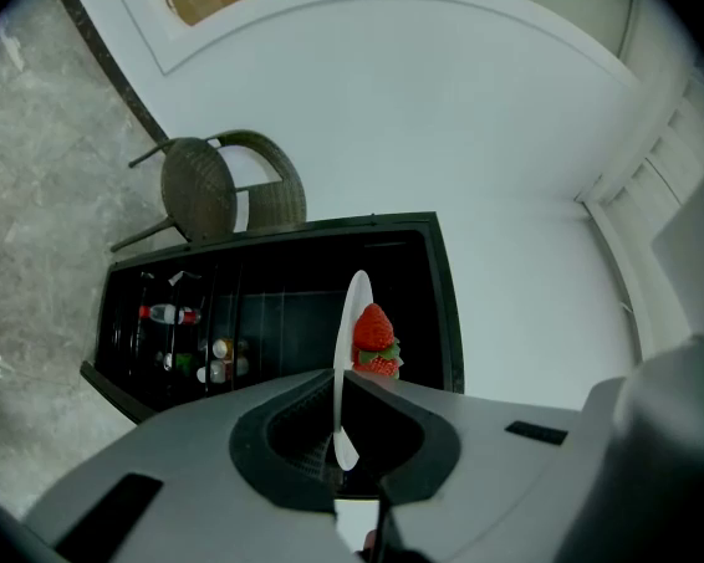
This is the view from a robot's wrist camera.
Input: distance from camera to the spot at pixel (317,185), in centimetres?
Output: 84.7 cm
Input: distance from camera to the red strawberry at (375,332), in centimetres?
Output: 13.6 cm
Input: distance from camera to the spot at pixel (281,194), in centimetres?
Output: 77.0 cm
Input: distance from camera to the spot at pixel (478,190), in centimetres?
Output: 92.4 cm
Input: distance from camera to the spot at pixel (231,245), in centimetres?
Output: 31.3 cm
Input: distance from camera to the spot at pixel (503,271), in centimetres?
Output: 82.2 cm
